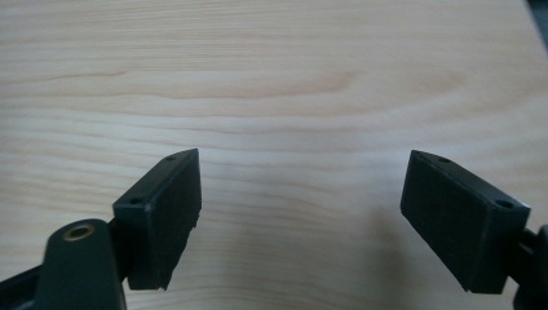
1. Looking at this photo, what's the depth of the spot at (113,187)? A rough figure will do. Reply in plain English.
The camera depth at the spot at (113,187) is 133 millimeters.
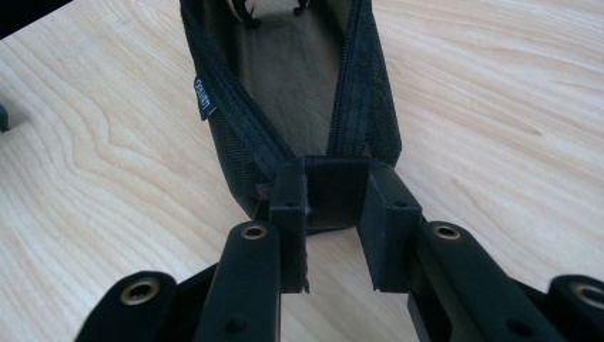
2. Looking at this photo, what's the depth of the spot at (361,163)? A rough figure will do. Reply in plain English.
The camera depth at the spot at (361,163) is 95 millimeters.
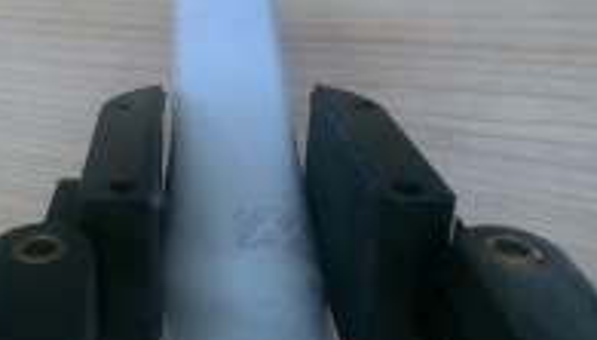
3. Looking at this photo, what's the depth of the spot at (457,317)? A rough figure will do. Reply in plain English.
The camera depth at the spot at (457,317) is 74 millimeters.
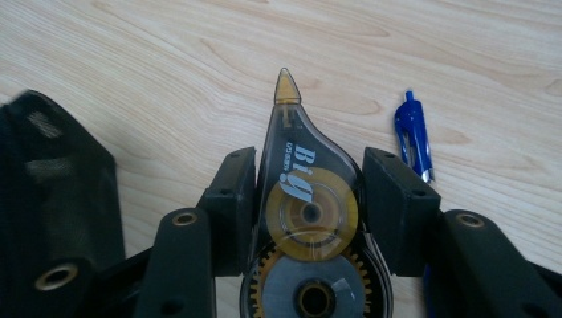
4. Looking at this photo, what's the depth of the spot at (544,241)? A rough figure will do. Reply in plain English.
The camera depth at the spot at (544,241) is 134 millimeters.
